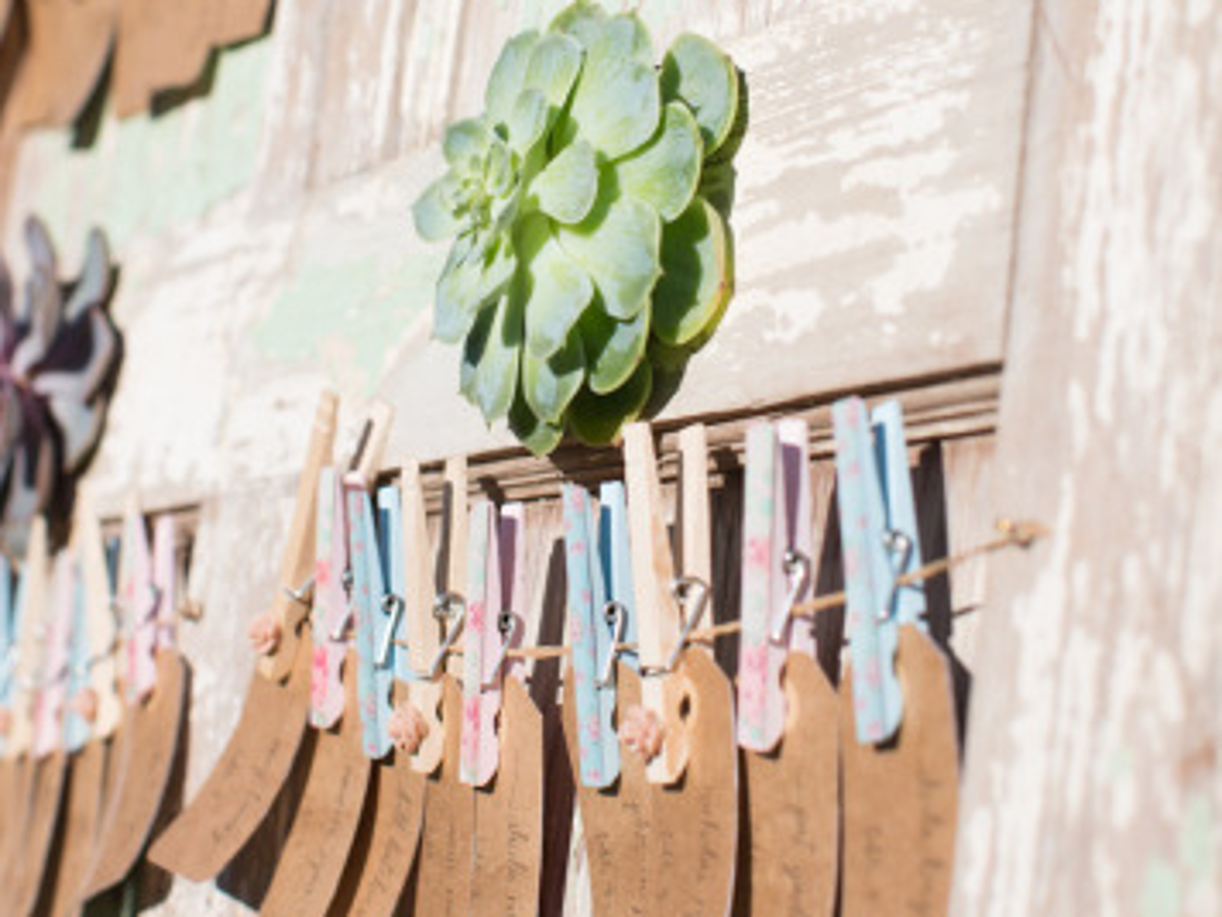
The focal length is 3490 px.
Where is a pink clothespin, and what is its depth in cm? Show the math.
Position in the image: (774, 575)
Opposite edges: (763, 753), (784, 420)
Apparent size = √((784 − 763)² + (753 − 420)²) = 334 px
Actual size ≈ 7.3 cm
Depth = focal length × actual size / apparent size = 3490 × 7.3 / 334 = 76.3 cm
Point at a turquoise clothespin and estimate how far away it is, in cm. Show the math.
Position in the image: (866, 575)
Opposite edges: (852, 400), (880, 740)
Apparent size = √((880 − 852)² + (740 − 400)²) = 341 px
Actual size ≈ 7.2 cm
Depth = focal length × actual size / apparent size = 3490 × 7.2 / 341 = 73.7 cm
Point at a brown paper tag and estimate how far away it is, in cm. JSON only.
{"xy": [901, 846], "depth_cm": 72.2}
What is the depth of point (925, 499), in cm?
76.4
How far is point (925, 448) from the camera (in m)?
0.766
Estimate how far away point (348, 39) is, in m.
1.032
